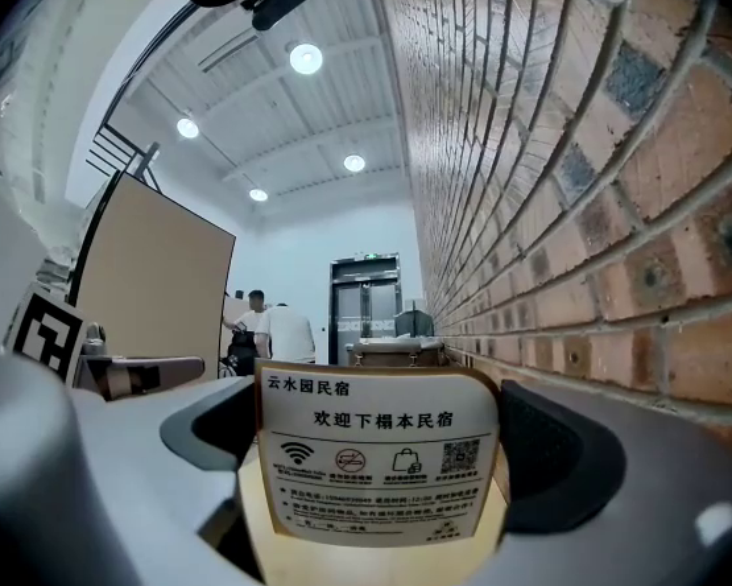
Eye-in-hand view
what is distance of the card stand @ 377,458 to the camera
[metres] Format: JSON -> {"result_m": 0.08}
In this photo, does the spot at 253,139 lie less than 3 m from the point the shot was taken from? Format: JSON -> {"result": false}
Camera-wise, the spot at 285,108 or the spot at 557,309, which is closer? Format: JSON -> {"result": "spot at 557,309"}
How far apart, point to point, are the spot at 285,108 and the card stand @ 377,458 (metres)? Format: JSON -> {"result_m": 5.25}
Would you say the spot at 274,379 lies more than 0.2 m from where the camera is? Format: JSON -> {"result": false}
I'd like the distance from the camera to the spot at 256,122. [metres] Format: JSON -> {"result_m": 3.28}
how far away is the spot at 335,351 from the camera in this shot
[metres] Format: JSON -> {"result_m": 4.79}
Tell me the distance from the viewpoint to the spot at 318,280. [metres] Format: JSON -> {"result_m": 5.11}
